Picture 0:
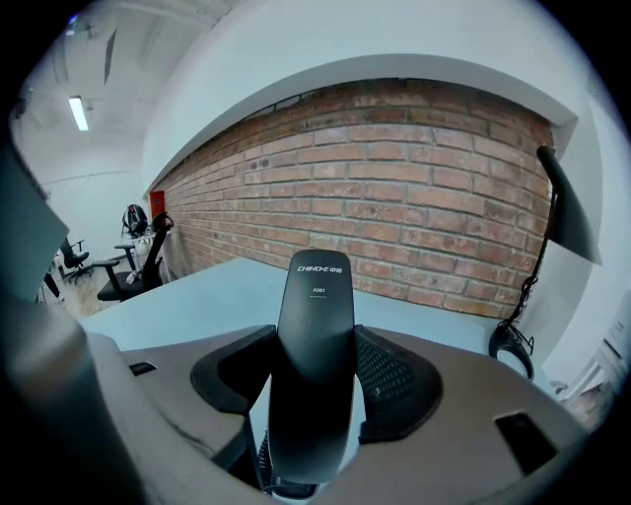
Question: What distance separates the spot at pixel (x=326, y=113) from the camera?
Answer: Approximately 39.1 centimeters.

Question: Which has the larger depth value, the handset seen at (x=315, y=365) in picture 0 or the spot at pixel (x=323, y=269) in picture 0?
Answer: The spot at pixel (x=323, y=269) in picture 0, I'd say.

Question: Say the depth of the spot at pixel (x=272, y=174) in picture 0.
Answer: Somewhere near 54.7 centimeters.

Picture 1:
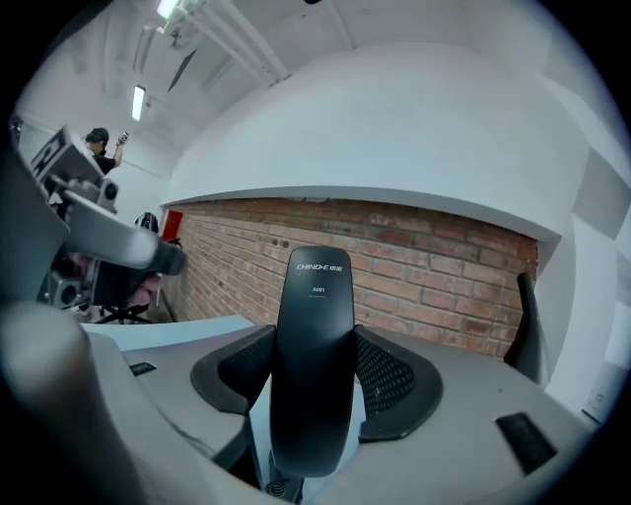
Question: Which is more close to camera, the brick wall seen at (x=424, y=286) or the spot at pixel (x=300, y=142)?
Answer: The closer one is the brick wall seen at (x=424, y=286).

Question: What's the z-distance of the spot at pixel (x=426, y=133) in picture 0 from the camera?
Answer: Estimated at 28.9 centimeters.

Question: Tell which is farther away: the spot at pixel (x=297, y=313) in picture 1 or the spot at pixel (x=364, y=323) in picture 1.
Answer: Probably the spot at pixel (x=364, y=323) in picture 1.

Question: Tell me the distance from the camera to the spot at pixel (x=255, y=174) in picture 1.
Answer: Maybe 70.4 centimeters.

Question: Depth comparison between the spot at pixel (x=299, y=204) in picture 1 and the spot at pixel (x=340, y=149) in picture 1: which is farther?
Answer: The spot at pixel (x=299, y=204) in picture 1, it's more distant.

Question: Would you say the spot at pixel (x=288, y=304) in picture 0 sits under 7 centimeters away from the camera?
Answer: No

